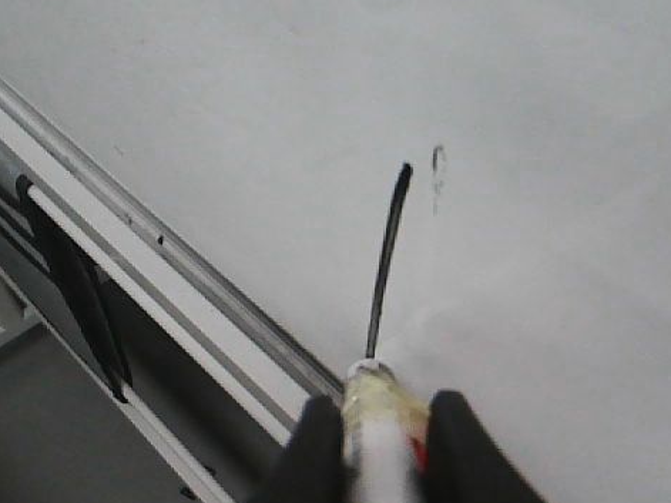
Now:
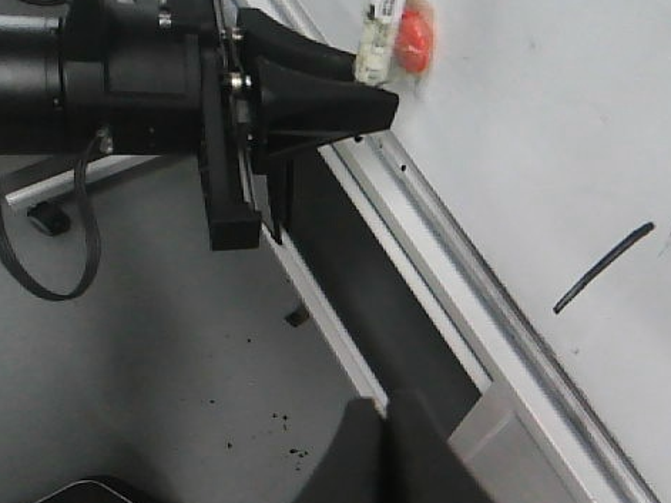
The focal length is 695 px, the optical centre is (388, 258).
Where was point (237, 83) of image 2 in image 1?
out of view
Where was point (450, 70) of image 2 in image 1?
[137, 70]
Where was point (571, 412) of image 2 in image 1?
hidden
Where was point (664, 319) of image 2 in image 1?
[482, 312]
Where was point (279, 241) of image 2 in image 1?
[123, 398]
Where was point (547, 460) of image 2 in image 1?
out of view
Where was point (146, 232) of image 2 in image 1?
[0, 436]
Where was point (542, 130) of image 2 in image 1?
[247, 95]
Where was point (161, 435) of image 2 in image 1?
out of view
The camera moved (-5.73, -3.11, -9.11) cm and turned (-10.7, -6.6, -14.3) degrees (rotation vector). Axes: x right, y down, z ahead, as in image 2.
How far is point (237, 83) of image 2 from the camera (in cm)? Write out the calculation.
In image 1: out of view, so can't triangulate
Estimated depth ~ 28.4 cm
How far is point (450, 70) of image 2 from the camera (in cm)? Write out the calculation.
In image 1: (137, 70)
Lens distortion: small
With the camera's turn undone = (137, 70) rotated by (10.7, 6.6, 14.3) degrees = (280, -120)
Shift in y = -120 - 70 = -190 px
Pixels from centre = -120 - 258 = -378 px
Depth = (focal length * move down - pixels from centre * move ahead) / shift = (695 * (-3.11) - (-378) * (-9.11)) / (-190) = (-2161.45 - 3443.58) / (-190) = -5605.03 / (-190) = 29.5 cm
